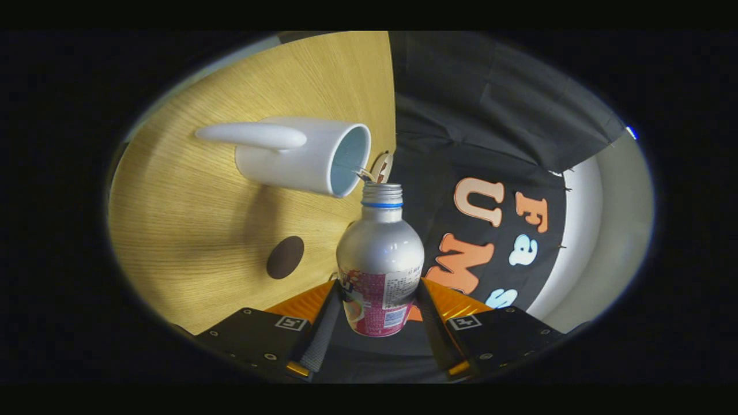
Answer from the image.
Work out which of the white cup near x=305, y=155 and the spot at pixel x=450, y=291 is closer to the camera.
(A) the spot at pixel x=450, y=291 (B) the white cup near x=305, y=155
B
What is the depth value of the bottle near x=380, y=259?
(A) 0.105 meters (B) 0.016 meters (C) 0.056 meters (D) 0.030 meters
A
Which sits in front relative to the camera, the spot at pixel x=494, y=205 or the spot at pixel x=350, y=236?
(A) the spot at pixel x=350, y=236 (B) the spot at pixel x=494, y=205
A
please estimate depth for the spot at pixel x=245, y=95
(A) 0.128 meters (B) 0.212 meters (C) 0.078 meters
C
